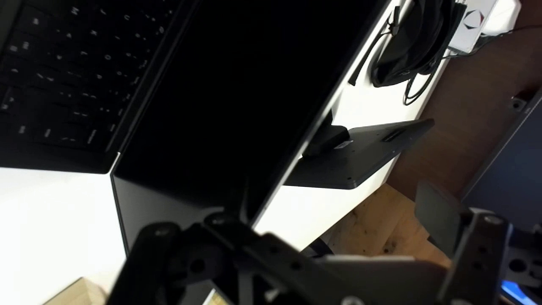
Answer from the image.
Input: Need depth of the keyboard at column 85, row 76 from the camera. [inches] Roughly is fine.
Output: Maybe 10 in.
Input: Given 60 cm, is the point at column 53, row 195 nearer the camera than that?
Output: yep
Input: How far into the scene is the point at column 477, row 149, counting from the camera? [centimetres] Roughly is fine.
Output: It's 111 cm away.
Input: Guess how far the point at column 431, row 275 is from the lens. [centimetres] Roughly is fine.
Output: That's 9 cm.
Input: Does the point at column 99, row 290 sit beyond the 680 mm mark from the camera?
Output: nope
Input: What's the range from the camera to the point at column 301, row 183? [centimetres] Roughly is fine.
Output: It's roughly 48 cm from the lens.
